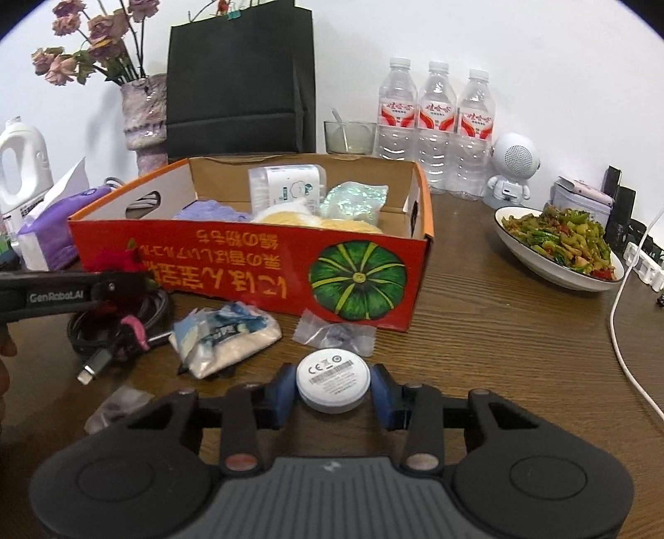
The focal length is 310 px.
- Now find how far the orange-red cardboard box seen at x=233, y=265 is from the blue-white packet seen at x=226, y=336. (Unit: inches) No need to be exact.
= 2
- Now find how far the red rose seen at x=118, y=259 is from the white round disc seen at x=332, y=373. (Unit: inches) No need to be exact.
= 7
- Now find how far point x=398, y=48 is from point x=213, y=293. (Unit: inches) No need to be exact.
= 19
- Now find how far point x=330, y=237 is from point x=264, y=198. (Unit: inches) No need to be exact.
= 7
